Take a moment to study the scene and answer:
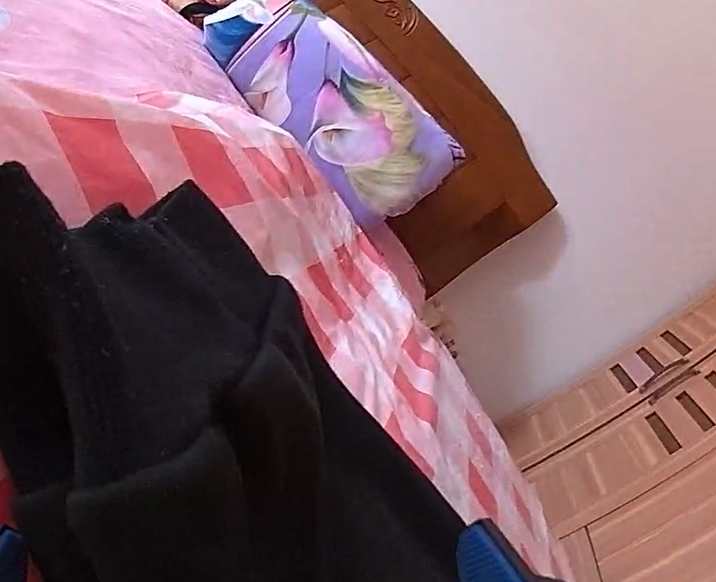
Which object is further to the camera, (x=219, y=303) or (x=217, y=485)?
(x=219, y=303)

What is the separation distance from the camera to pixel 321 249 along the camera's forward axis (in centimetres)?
47.6

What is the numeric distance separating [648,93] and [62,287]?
2152 millimetres

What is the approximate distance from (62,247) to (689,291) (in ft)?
7.333

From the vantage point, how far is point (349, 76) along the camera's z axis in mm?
1203

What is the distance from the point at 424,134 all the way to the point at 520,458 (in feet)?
3.712

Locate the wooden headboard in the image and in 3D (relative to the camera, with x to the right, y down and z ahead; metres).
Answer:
(417, 49), at (0.240, -0.842, 1.709)

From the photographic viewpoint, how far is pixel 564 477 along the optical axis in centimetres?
149.7

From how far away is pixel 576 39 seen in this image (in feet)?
5.603

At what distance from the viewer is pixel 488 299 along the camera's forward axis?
1.957m

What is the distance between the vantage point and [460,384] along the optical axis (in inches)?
24.27

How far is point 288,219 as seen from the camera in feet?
1.281

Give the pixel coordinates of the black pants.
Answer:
(213,486)

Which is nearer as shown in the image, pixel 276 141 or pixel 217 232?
pixel 217 232

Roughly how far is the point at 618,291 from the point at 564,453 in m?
0.679

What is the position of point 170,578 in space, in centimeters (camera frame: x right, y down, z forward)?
(-3.6, 5.7, 8.9)

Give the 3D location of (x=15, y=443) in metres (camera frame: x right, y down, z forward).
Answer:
(-0.075, 0.032, 0.095)

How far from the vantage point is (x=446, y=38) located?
1770mm

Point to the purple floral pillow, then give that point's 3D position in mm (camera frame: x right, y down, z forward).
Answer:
(331, 100), at (-44, -445, 1183)

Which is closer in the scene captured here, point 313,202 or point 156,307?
point 156,307
